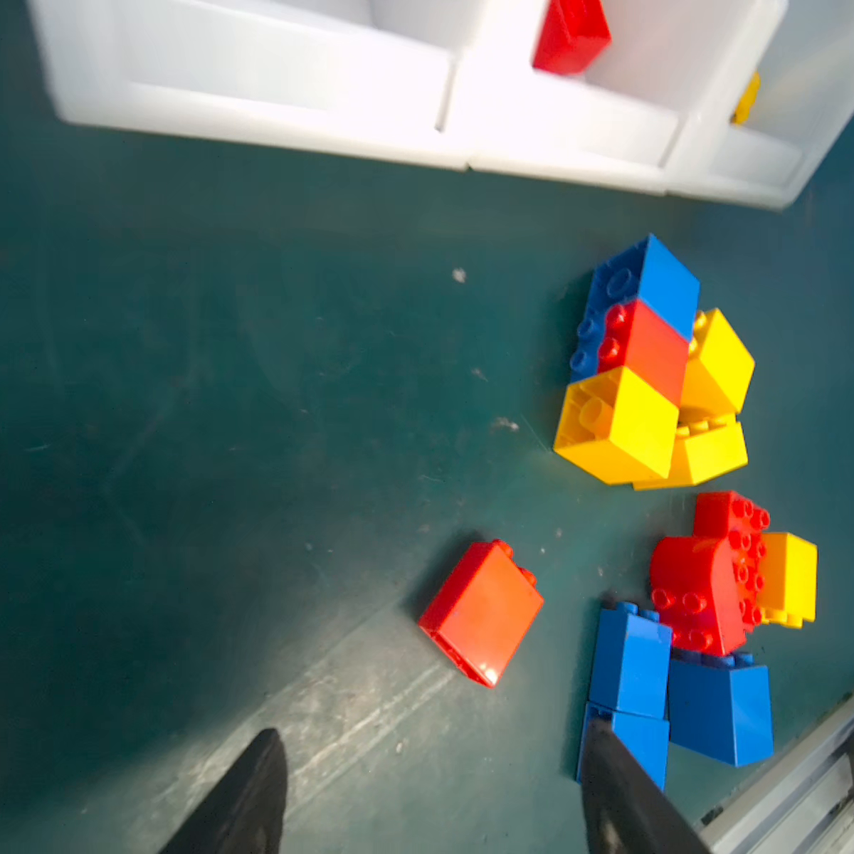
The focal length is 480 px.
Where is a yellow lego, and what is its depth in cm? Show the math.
Pixel: (618, 419)
Edge pixels: (562, 413), (673, 438)
Size in pixels = sqrt((673 - 562)^2 + (438 - 413)^2) = 114 px
Actual size ≈ 4.8 cm
Depth = focal length * actual size / size in pixels = 480 * 4.8 / 114 = 20.2 cm
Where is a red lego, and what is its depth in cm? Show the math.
Pixel: (475, 620)
Edge pixels: (446, 582), (524, 635)
Size in pixels = sqrt((524 - 446)^2 + (635 - 582)^2) = 94 px
Actual size ≈ 3.5 cm
Depth = focal length * actual size / size in pixels = 480 * 3.5 / 94 = 17.9 cm
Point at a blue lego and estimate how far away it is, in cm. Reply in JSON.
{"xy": [718, 689], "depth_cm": 22.1}
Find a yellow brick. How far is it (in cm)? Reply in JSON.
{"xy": [718, 375], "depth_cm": 23.0}
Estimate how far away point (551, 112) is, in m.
0.171
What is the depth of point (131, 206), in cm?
13.9
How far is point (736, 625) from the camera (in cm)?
22.6
